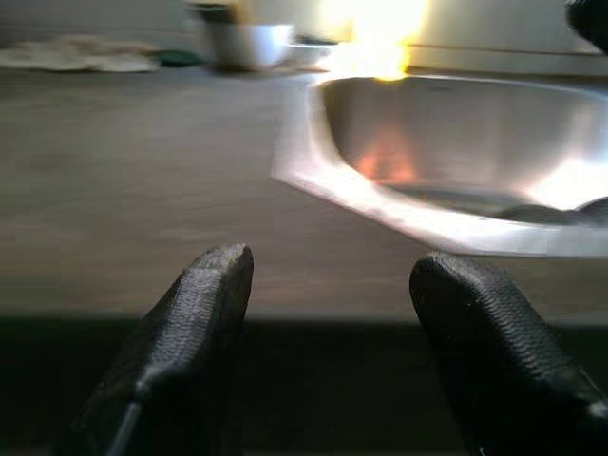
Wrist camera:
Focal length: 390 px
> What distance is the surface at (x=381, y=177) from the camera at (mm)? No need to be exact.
613 millimeters
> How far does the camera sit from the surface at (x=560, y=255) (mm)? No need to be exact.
148 millimeters
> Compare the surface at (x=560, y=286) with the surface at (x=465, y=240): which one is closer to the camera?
the surface at (x=560, y=286)
